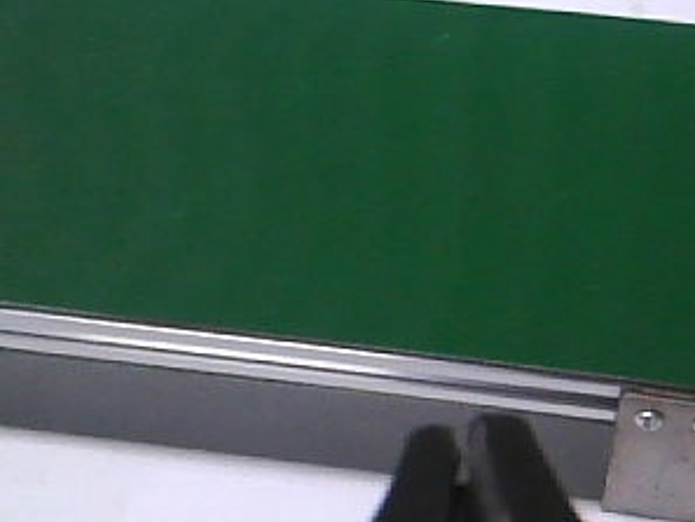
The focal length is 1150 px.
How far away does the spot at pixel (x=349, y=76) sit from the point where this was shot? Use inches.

Approximately 15 inches.

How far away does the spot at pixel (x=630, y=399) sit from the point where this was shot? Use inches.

Approximately 12 inches.

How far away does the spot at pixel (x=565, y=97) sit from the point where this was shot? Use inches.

Approximately 15 inches.

